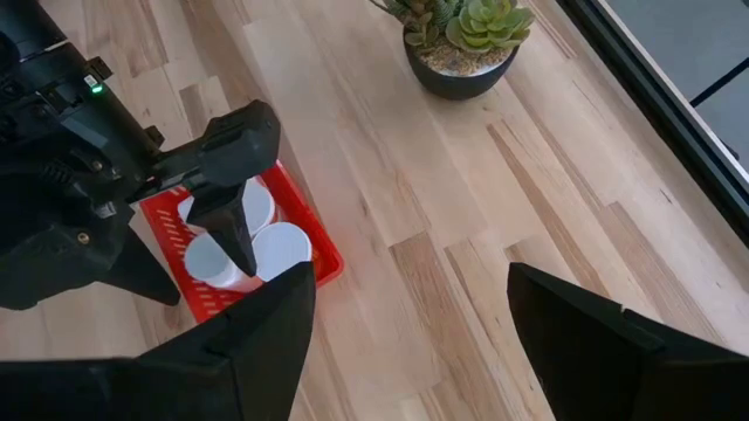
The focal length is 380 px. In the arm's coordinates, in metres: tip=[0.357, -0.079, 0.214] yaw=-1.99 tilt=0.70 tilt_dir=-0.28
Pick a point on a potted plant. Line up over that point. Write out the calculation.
Potted plant: at (464, 34)
Where the gripper would land: (423, 320)
Offset right in the picture ≈ 0.042 m
Offset up in the picture ≈ 0.220 m
Picture right, in the arm's axes = (cos(yaw), sin(yaw)) = (cos(-1.99), sin(-1.99)) = (-0.407, -0.913)
Picture up, in the arm's axes = (-sin(yaw), cos(yaw)) = (0.913, -0.407)
Move = offset right × picture right + offset up × picture up = 0.042 × (-0.407, -0.913) + 0.220 × (0.913, -0.407) = (0.184, -0.128) m
Target = tip + move = (0.357, -0.079) + (0.184, -0.128) = (0.541, -0.207) m
Length of the move = √(0.184² + (-0.128)²) = 0.224 m
Lined up before the move (within 0.02 m)? 0.224 ≥ 0.02, so no
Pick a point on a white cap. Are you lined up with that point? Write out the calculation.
White cap: at (282, 246)
Where the gripper would land: (423, 320)
Offset right in the picture ≈ -0.099 m
Offset up in the picture ≈ 0.048 m
Picture right, in the arm's axes = (cos(yaw), sin(yaw)) = (cos(-1.99), sin(-1.99)) = (-0.407, -0.913)
Picture up, in the arm's axes = (-sin(yaw), cos(yaw)) = (0.913, -0.407)
Move = offset right × picture right + offset up × picture up = -0.099 × (-0.407, -0.913) + 0.048 × (0.913, -0.407) = (0.084, 0.071) m
Target = tip + move = (0.357, -0.079) + (0.084, 0.071) = (0.441, -0.008) m
Length of the move = √(0.084² + 0.071²) = 0.110 m
Lined up (within 0.02 m)? 0.110 ≥ 0.02, so no
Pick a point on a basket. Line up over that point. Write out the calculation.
Basket: at (206, 298)
Where the gripper would land: (423, 320)
Offset right in the picture ≈ -0.162 m
Offset up in the picture ≈ 0.013 m
Picture right, in the arm's axes = (cos(yaw), sin(yaw)) = (cos(-1.99), sin(-1.99)) = (-0.407, -0.913)
Picture up, in the arm's axes = (-sin(yaw), cos(yaw)) = (0.913, -0.407)
Move = offset right × picture right + offset up × picture up = -0.162 × (-0.407, -0.913) + 0.013 × (0.913, -0.407) = (0.078, 0.143) m
Target = tip + move = (0.357, -0.079) + (0.078, 0.143) = (0.435, 0.064) m
Length of the move = √(0.078² + 0.143²) = 0.163 m
Lined up before the move (within 0.02 m)? 0.163 ≥ 0.02, so no
